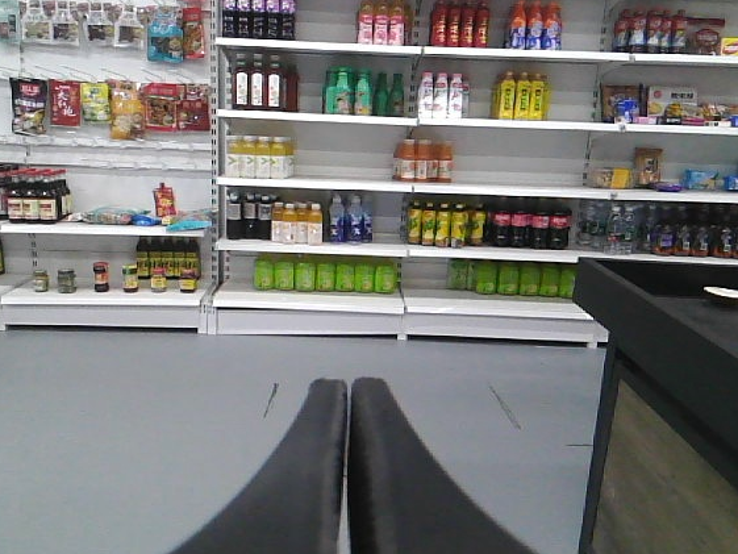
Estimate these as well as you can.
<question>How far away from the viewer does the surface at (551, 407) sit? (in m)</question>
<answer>The surface at (551, 407) sits about 2.368 metres away.</answer>
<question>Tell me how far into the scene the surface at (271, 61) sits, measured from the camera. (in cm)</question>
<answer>Its depth is about 276.8 centimetres.</answer>
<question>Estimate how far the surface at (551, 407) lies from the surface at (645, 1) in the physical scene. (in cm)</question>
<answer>Roughly 185.7 centimetres.</answer>
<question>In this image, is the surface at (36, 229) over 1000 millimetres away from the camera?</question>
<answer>yes</answer>
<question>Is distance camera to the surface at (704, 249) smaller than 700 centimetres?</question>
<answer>yes</answer>
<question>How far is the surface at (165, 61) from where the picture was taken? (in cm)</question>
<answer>294.9 centimetres, roughly.</answer>
